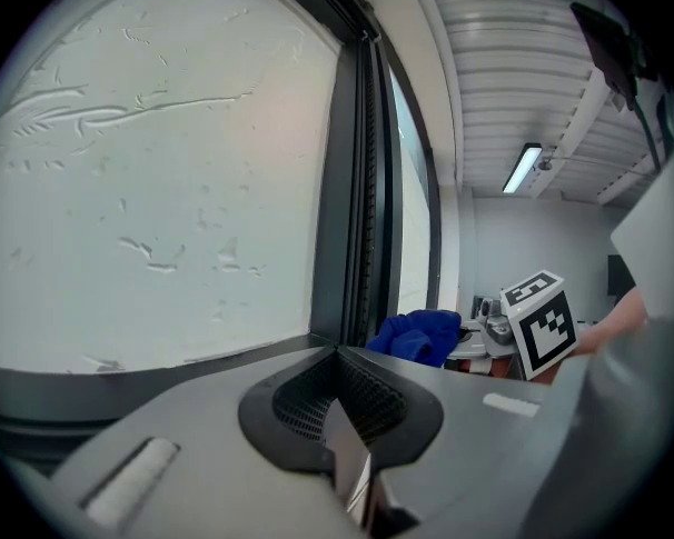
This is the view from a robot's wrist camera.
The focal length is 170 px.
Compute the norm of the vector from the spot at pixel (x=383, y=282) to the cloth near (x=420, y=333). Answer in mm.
94
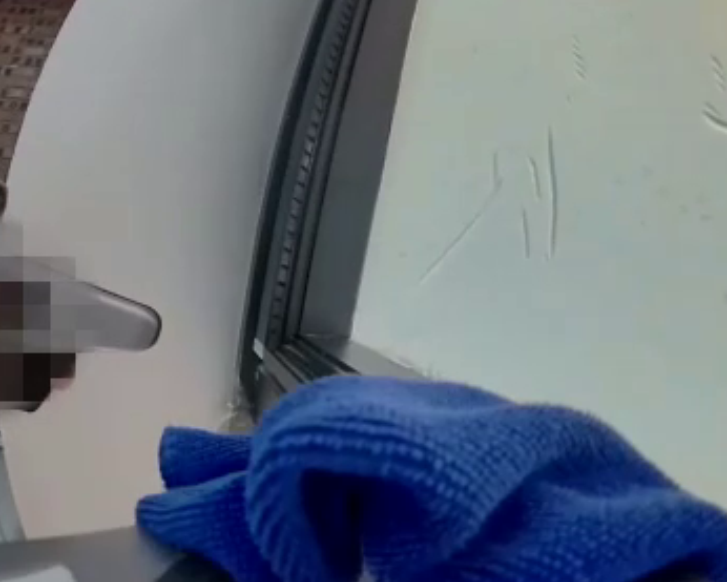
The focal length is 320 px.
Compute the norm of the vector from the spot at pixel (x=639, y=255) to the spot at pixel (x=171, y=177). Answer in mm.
389
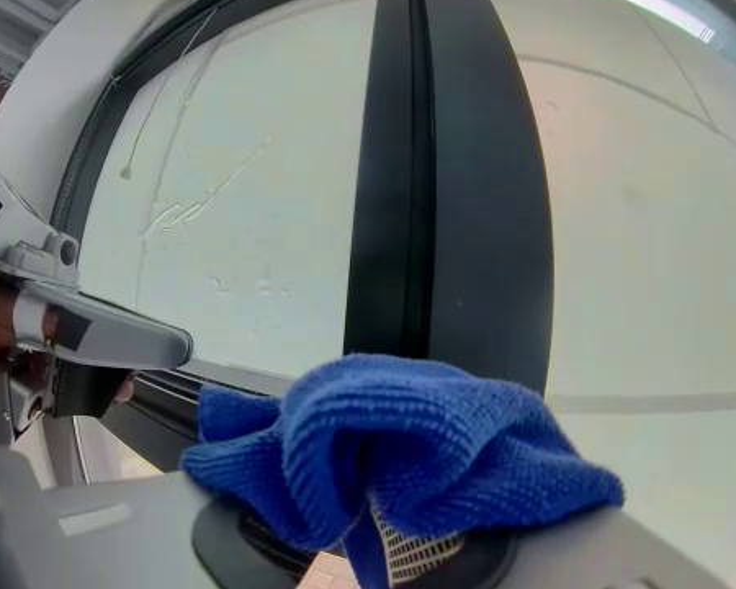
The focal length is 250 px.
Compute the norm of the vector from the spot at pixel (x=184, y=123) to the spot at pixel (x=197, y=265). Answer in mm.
314
